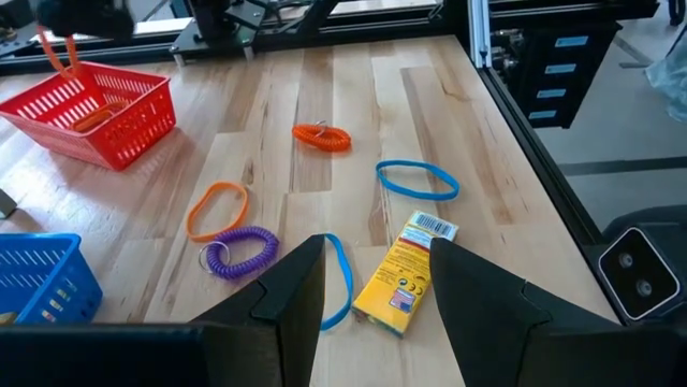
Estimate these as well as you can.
**Relative to the camera, is the point at [593, 177] farther off than the point at [28, 256]? Reply YES or NO.**
YES

**Does the camera see the point at [10, 168] from a shorter distance than the point at [507, 36]? Reply YES or NO.**
YES

**If I drew a straight line from the point at [126, 226] to the point at [135, 159], how long would it be in centimeters? No need to be exact.**
Somewhere around 10 centimetres.

